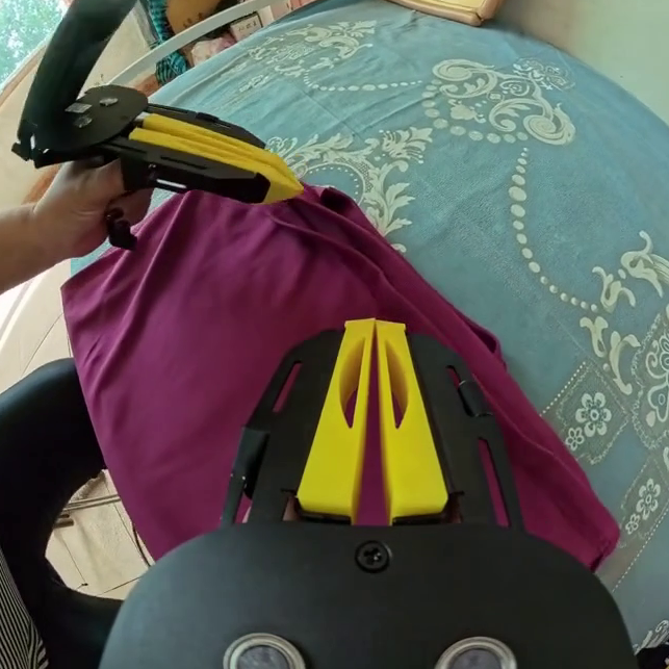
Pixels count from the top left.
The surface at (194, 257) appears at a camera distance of 11in.
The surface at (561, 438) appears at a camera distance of 7in.
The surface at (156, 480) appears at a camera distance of 9in.
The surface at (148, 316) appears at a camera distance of 11in.
